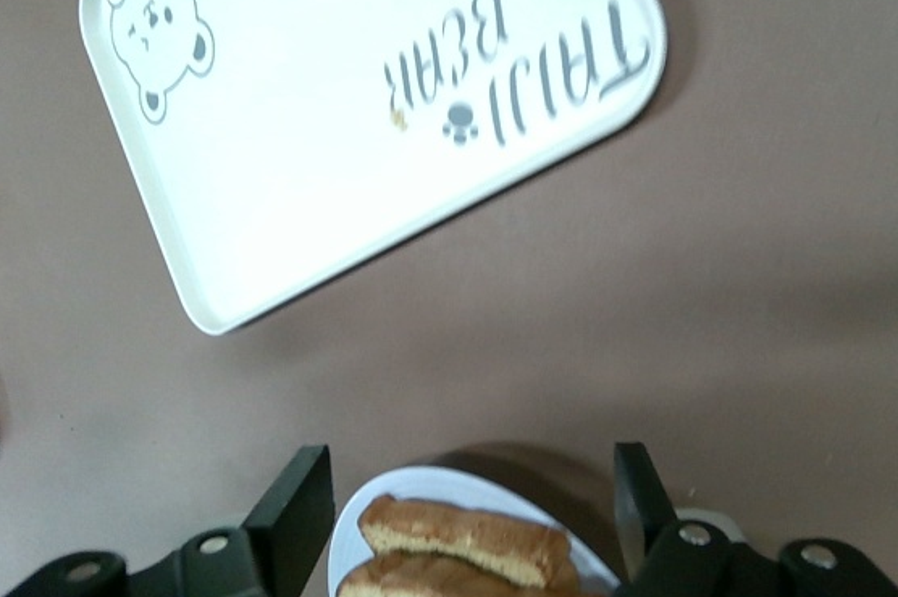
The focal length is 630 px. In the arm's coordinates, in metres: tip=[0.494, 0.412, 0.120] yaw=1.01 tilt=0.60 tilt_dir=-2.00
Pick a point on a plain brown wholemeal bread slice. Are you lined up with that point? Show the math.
Plain brown wholemeal bread slice: at (530, 552)
Spot straight below the gripper: (646, 331)
Gap right in the picture ≈ -0.027 m
Gap up in the picture ≈ -0.083 m
Picture right, in the arm's axes = (cos(yaw), sin(yaw)) = (cos(1.01), sin(1.01)) = (0.532, 0.847)
Picture up, in the arm's axes = (-sin(yaw), cos(yaw)) = (-0.847, 0.532)
Move = gap right × picture right + gap up × picture up = -0.027 × (0.532, 0.847) + (-0.083) × (-0.847, 0.532) = (0.056, -0.067) m
Target = tip + move = (0.494, 0.412) + (0.056, -0.067) = (0.550, 0.345) m
Length of the move = √(0.056² + (-0.067)²) = 0.087 m
Lined up (within 0.02 m)? 0.087 ≥ 0.02, so no
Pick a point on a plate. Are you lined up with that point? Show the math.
Plate: at (425, 483)
Spot straight below the gripper: (646, 331)
Gap right in the picture ≈ -0.096 m
Gap up in the picture ≈ -0.084 m
Picture right, in the arm's axes = (cos(yaw), sin(yaw)) = (cos(1.01), sin(1.01)) = (0.532, 0.847)
Picture up, in the arm's axes = (-sin(yaw), cos(yaw)) = (-0.847, 0.532)
Move = gap right × picture right + gap up × picture up = -0.096 × (0.532, 0.847) + (-0.084) × (-0.847, 0.532) = (0.020, -0.126) m
Target = tip + move = (0.494, 0.412) + (0.020, -0.126) = (0.514, 0.286) m
Length of the move = √(0.020² + (-0.126)²) = 0.128 m
Lined up (within 0.02 m)? 0.128 ≥ 0.02, so no
